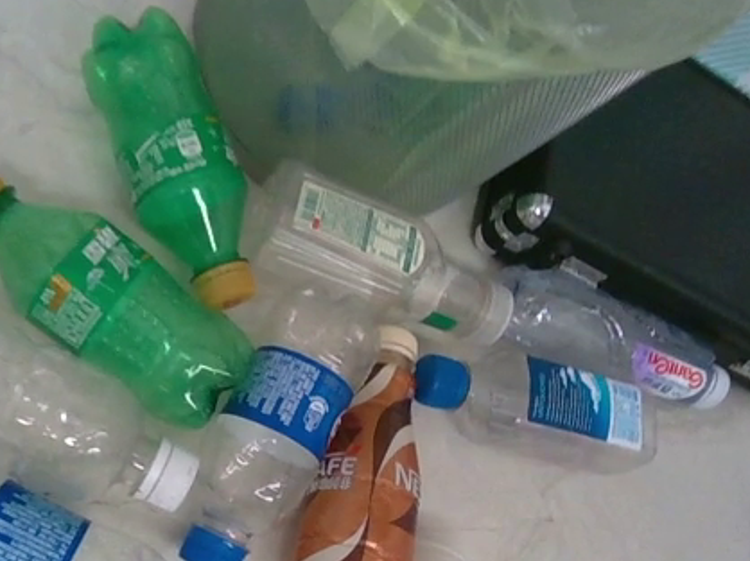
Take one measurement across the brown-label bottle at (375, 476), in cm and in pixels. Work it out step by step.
Real span ≈ 5.0 cm
Edge pixels: (321, 464), (418, 486)
Span in pixels = √((418 − 321)² + (486 − 464)²) = 99 px
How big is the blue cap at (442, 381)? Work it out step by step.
Real span ≈ 3.1 cm
Edge pixels: (415, 381), (470, 381)
Span in pixels = 470 − 415 = 55 px
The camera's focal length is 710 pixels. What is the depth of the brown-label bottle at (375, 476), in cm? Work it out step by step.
Distance from the camera = focal length × real span / span in pixels = 710 × 5.0 / 99 = 35.9 cm
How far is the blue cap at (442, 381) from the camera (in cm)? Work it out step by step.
Distance from the camera = focal length × real span / span in pixels = 710 × 3.1 / 55 = 40.0 cm
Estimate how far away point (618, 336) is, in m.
0.44
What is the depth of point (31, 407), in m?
0.30
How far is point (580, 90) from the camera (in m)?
0.31
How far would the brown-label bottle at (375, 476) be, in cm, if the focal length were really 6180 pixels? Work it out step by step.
Distance from the camera = focal length × real span / span in pixels = 6180 × 5.0 / 99 = 312.1 cm
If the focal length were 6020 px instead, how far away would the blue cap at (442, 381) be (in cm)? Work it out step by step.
Distance from the camera = focal length × real span / span in pixels = 6020 × 3.1 / 55 = 339.3 cm
